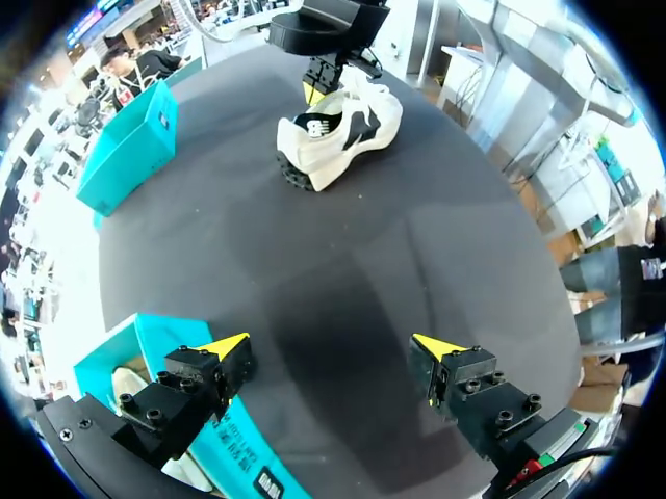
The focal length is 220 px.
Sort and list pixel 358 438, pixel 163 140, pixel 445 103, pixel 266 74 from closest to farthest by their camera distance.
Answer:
pixel 358 438
pixel 163 140
pixel 266 74
pixel 445 103

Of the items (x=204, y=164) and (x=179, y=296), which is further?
(x=204, y=164)

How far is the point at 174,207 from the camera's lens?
35.6 cm

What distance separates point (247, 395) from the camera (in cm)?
25.5

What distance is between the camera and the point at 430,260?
30.6 centimetres

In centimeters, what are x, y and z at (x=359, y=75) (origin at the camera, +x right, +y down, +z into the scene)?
(4.4, -28.2, 26.1)

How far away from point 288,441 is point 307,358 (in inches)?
5.64

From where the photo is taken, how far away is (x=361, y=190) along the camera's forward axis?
0.34m

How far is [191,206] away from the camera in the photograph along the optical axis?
1.158 ft

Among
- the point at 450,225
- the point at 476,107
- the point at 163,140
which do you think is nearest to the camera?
the point at 450,225

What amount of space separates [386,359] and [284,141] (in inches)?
12.70

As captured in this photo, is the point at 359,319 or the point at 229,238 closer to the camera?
the point at 359,319

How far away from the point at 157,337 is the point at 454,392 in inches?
10.28

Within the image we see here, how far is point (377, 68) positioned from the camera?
178 millimetres

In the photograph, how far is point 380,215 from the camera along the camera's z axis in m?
0.33

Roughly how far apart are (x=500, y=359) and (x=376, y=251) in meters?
0.28

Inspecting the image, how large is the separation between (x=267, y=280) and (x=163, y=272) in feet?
0.70

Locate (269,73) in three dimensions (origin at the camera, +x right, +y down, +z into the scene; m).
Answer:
(-0.198, -0.575, 0.502)

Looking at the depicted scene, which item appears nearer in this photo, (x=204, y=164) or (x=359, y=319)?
(x=359, y=319)

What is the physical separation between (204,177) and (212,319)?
279 mm

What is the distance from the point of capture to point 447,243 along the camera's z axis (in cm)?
31.3

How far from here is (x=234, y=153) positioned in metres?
0.39

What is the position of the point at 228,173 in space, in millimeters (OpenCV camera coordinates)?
(-199, -157, 371)
